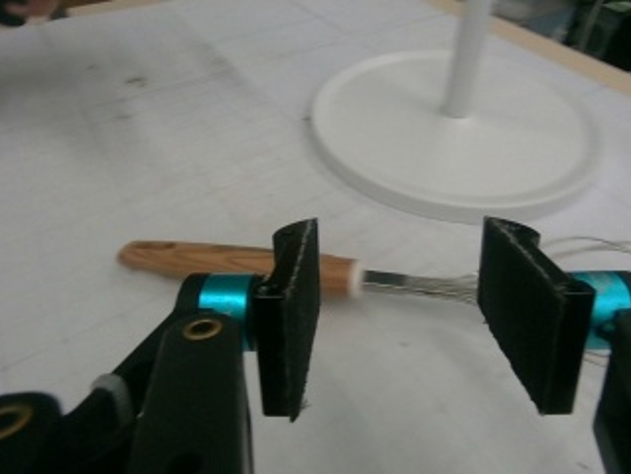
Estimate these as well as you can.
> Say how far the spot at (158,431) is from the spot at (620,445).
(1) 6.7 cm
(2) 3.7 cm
(1)
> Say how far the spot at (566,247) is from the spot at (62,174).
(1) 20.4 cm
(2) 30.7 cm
(2)
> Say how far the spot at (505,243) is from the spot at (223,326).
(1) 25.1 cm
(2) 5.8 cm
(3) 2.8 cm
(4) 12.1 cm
(2)
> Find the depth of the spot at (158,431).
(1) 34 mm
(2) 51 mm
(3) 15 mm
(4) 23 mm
(2)
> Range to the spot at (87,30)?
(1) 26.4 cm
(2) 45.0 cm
(2)
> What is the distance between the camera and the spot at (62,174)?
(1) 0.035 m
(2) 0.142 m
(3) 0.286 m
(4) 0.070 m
(3)
